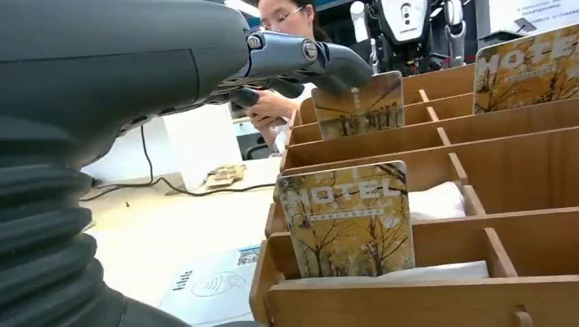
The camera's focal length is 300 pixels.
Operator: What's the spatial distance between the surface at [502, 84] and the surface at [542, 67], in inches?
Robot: 0.9 in
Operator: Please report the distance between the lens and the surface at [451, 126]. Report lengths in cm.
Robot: 20.5 cm
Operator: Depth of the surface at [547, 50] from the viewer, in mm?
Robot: 176 mm
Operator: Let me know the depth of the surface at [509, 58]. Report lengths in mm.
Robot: 179 mm
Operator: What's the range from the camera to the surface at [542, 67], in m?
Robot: 0.183 m
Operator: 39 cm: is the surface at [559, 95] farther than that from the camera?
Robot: no
